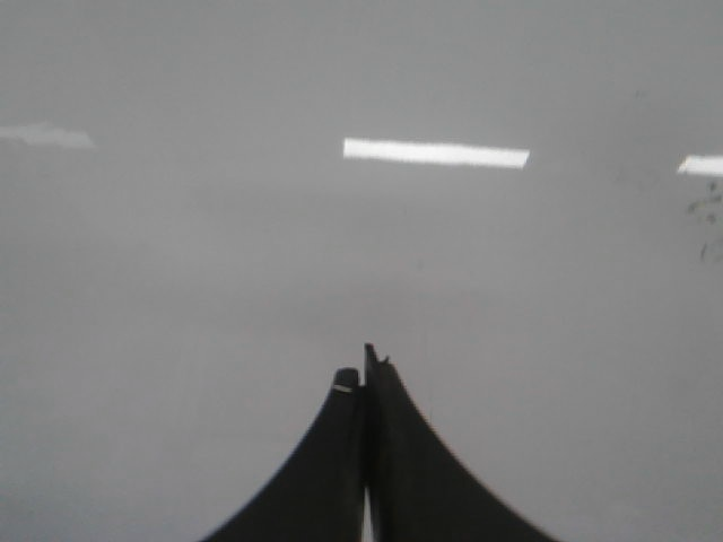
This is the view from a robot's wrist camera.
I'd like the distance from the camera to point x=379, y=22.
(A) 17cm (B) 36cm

B

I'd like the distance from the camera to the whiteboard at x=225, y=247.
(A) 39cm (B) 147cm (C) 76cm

A

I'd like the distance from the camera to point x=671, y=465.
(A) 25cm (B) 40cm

B

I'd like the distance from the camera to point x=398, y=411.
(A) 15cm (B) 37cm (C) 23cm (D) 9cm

D

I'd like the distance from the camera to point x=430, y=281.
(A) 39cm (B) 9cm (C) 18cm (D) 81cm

A

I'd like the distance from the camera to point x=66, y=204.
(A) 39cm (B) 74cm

A

